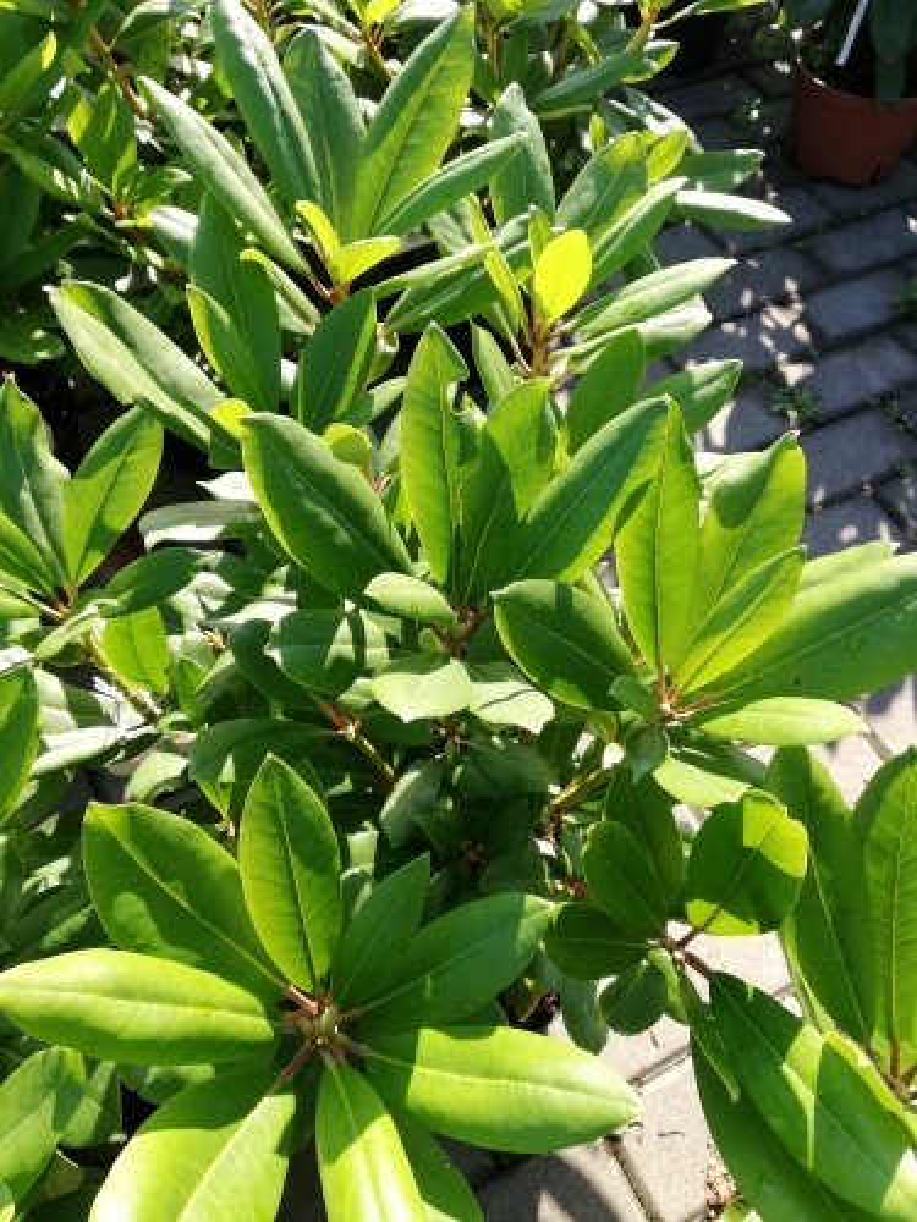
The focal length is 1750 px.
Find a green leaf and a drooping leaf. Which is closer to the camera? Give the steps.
Green leaf: pixel (827, 895), depth: about 71.5 cm
Drooping leaf: pixel (500, 1088), depth: about 63.7 cm
Comparison: 63.7 < 71.5
Closer to the camera: drooping leaf
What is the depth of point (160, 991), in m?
0.636
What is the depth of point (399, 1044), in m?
0.673
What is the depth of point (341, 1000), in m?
0.699
